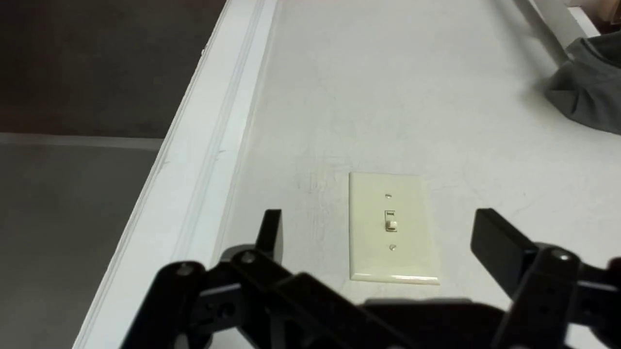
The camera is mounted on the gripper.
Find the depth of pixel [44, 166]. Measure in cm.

Roughly 199.2 centimeters from the viewpoint.

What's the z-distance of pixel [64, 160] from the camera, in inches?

The depth is 80.0 inches.

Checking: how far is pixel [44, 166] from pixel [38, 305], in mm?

Around 842 millimeters, point to point.

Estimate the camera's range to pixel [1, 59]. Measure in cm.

I'd estimate 166.9 centimeters.

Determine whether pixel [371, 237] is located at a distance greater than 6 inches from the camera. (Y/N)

Y.

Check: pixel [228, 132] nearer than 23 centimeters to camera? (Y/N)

N.

